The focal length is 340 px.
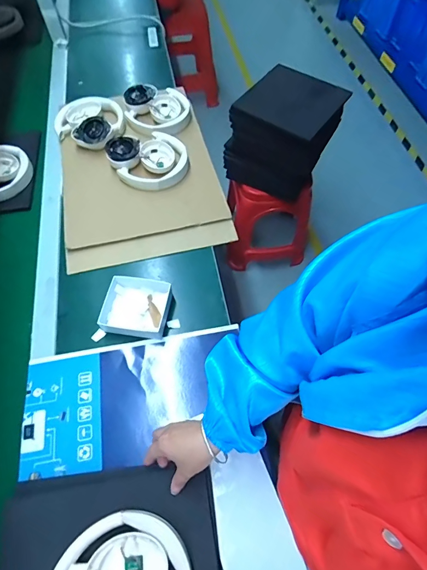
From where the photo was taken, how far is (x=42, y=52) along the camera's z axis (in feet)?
3.446

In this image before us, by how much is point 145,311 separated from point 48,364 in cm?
17.9

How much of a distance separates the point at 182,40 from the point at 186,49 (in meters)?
0.122

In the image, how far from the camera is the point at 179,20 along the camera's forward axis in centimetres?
171.0

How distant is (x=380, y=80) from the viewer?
210.2 cm

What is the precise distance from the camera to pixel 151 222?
2.712 feet

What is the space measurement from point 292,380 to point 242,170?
932 mm

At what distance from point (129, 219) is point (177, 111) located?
0.304 metres

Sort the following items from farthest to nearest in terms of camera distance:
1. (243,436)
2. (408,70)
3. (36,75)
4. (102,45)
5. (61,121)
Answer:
(408,70) > (102,45) > (36,75) > (61,121) > (243,436)

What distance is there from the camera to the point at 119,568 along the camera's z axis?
1.377 ft

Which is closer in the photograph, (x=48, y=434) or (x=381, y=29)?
(x=48, y=434)

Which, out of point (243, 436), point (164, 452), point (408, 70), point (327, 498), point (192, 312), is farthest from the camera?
point (408, 70)

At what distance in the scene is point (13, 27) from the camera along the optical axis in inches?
41.57

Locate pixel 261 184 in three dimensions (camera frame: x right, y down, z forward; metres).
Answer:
(0.165, -0.347, 1.172)

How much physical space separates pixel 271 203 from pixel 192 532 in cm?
102.5

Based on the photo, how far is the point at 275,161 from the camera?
1.080 m

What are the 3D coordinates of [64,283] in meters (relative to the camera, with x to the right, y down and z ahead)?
(-0.279, -0.003, 0.636)

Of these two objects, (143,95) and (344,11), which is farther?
(344,11)

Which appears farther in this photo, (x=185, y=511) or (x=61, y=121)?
(x=61, y=121)

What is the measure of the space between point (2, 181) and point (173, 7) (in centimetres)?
146.7

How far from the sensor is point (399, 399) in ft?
0.638

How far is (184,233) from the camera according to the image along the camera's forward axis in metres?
0.689

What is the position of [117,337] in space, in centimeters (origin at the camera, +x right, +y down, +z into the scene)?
(-16.6, 9.1, 59.0)
